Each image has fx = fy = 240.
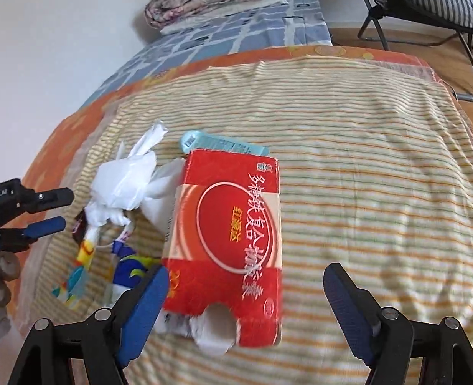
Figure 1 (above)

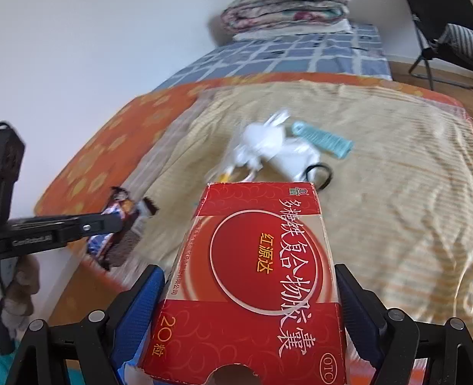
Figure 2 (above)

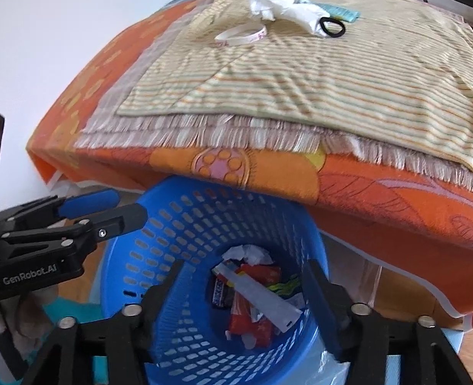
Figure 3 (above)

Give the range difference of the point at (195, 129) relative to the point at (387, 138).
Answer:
0.070 m
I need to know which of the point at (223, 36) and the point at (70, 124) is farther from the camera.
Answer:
The point at (70, 124)
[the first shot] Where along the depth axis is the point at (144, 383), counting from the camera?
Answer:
0.134 m
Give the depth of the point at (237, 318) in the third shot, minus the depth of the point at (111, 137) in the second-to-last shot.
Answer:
-0.310 m
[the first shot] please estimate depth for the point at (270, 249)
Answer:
0.157 m
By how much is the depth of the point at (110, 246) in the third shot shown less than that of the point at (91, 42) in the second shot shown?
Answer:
0.425 m
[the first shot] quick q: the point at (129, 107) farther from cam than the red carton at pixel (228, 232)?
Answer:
Yep
